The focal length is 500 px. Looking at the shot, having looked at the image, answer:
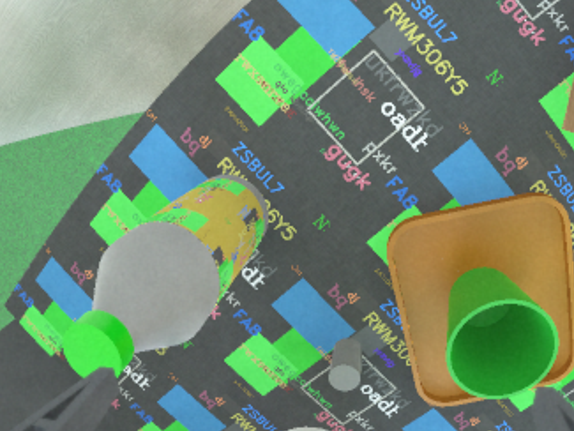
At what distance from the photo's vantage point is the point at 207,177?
396 millimetres

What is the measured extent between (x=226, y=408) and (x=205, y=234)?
24.9cm

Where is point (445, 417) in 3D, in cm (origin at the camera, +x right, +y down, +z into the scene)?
(14.4, 18.6, 41.9)

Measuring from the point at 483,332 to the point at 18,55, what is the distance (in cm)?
57.2

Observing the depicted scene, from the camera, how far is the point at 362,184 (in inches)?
14.76

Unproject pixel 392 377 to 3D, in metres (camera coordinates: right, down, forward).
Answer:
(0.091, 0.141, 0.416)

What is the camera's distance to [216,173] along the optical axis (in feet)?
1.292

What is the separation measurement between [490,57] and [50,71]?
1.807ft

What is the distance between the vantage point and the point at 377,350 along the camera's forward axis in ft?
1.349

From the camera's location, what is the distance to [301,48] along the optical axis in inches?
14.01

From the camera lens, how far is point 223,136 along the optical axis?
0.385 metres

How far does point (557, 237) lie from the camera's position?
353 mm

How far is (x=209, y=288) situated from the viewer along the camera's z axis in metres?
0.258

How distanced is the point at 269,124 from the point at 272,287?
132 millimetres
